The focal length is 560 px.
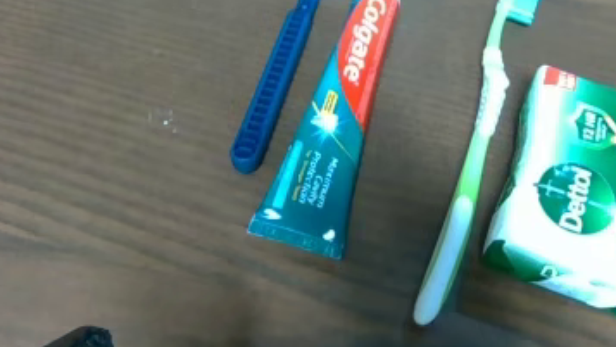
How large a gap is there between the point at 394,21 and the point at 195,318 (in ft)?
0.526

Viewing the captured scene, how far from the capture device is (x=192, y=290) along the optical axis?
0.200 m

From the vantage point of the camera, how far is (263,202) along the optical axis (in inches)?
8.31

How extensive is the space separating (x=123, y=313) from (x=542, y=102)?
168 millimetres

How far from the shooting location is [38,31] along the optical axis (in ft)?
0.848

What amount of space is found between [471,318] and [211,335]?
89 millimetres

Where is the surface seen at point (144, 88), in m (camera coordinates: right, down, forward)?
(-0.068, -0.036, 0.243)

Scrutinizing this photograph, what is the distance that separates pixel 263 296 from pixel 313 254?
0.075ft

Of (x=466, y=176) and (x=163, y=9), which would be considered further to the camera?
(x=163, y=9)

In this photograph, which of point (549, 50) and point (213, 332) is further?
point (549, 50)

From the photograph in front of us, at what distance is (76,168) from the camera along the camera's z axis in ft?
0.735

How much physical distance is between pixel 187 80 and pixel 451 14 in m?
0.129

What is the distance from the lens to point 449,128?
0.233 metres

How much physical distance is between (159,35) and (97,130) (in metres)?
0.054

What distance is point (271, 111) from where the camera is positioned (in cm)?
23.2

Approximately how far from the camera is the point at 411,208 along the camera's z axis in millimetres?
215

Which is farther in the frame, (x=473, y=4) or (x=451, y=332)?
(x=473, y=4)

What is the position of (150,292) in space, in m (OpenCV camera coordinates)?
(-0.053, 0.041, 0.200)

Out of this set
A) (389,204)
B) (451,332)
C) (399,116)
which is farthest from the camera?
(399,116)

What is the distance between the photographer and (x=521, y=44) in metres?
0.257

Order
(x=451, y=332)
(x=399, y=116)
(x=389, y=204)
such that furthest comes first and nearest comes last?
1. (x=399, y=116)
2. (x=389, y=204)
3. (x=451, y=332)

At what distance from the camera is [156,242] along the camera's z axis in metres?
0.209

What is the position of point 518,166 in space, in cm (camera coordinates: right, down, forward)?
(7.6, -0.2, 19.4)
